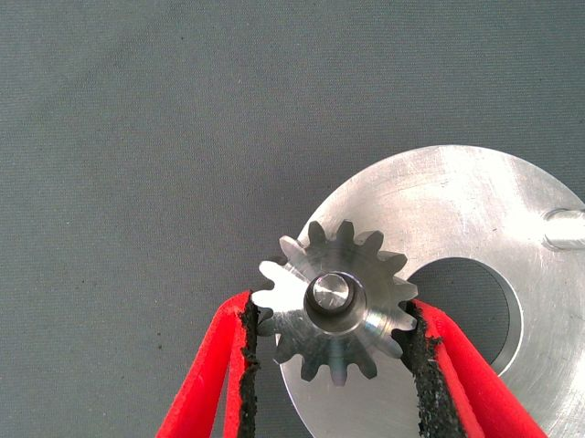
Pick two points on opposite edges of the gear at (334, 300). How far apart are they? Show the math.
Physical span ≈ 3.5 cm
Edge pixels: (334, 236), (334, 384)
Span in the image = 384 - 236 = 148 px
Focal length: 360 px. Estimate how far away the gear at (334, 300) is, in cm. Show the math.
Depth = focal length × physical span / span in the image = 360 × 3.5 / 148 = 8.5 cm
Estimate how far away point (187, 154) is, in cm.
13.9
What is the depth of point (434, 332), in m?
0.079
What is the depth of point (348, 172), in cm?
14.0
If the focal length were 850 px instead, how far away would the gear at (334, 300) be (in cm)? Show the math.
Depth = focal length × physical span / span in the image = 850 × 3.5 / 148 = 20.1 cm
